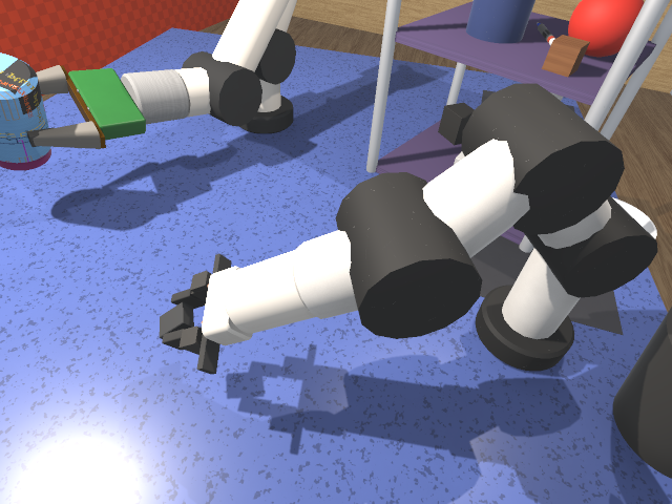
Depth comparison between the cube located at [565, 55] and the block located at [176, 319]: which is farther?
The cube
Depth comparison between the spot at [248, 384] and the spot at [546, 161]: which is farther?
The spot at [248, 384]
Can you tell how far the spot at [330, 390] is from the camera?
0.432 m
Which is closer to the camera if you compare the spot at [350, 314] and the spot at [375, 110]?
The spot at [350, 314]
How far is it from the spot at [375, 110] over to the spot at [131, 214]?
0.406 m
